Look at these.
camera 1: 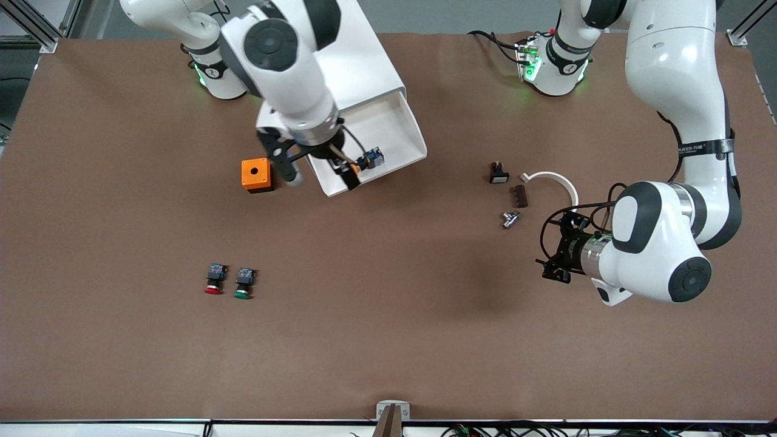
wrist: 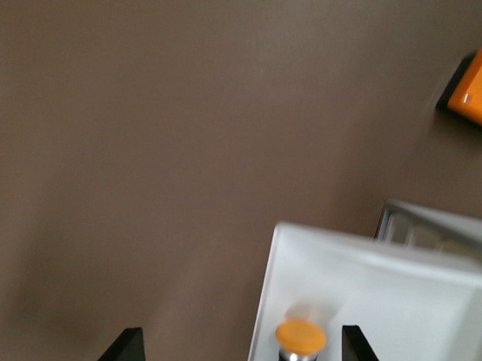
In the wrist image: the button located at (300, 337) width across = 3 cm.
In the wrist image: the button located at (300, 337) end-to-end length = 4 cm.
